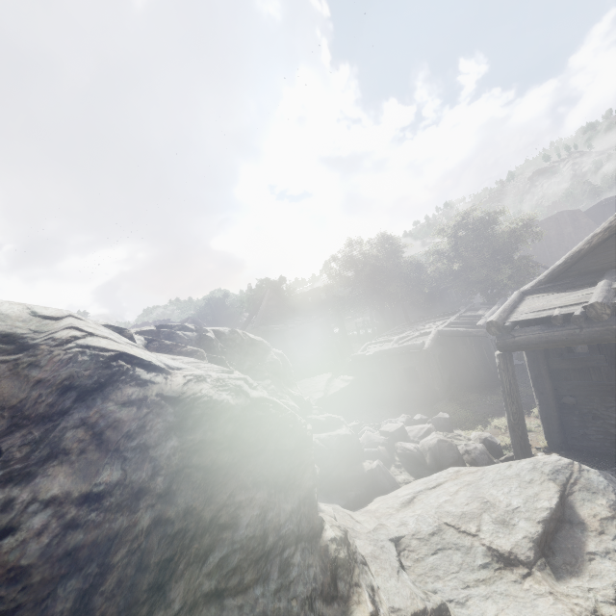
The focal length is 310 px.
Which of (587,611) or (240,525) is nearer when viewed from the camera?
(240,525)

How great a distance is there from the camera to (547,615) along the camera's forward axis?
12.8 feet

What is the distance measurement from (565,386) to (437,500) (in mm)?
6092

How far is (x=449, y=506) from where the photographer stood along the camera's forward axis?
5910 mm

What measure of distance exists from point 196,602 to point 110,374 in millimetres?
816

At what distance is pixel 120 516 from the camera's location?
2.88 ft

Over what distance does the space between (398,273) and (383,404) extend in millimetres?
17564

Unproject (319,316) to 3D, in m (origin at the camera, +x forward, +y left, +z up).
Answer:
(33.59, -1.21, -0.89)

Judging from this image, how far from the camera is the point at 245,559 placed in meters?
1.22

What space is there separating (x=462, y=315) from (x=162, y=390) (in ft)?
72.6

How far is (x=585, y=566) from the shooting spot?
453cm

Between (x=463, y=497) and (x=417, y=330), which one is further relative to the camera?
(x=417, y=330)

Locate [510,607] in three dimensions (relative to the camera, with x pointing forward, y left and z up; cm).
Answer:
(411, -270, -400)

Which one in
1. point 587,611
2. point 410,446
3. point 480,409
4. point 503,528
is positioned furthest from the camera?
point 480,409

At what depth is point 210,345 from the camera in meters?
6.75

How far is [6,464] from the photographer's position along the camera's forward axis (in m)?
0.80

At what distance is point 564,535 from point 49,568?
7.12 meters

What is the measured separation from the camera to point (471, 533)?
5211mm

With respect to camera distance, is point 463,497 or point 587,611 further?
point 463,497

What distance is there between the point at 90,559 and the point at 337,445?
807 cm

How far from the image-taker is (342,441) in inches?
330

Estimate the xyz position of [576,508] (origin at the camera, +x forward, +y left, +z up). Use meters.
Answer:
(5.34, -4.65, -3.48)

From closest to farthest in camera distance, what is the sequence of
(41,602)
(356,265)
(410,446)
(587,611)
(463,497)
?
1. (41,602)
2. (587,611)
3. (463,497)
4. (410,446)
5. (356,265)
